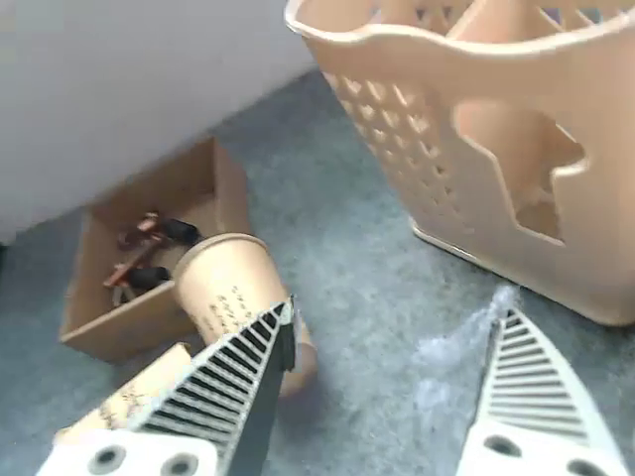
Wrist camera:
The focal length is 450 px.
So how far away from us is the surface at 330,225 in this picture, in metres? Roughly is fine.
0.34 metres
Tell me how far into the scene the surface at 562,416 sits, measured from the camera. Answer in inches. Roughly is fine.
3 inches
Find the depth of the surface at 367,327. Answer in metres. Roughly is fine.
0.28 metres
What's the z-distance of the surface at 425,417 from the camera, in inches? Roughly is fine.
9 inches
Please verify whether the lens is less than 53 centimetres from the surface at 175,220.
yes
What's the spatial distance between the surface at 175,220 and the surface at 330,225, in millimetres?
165 millimetres
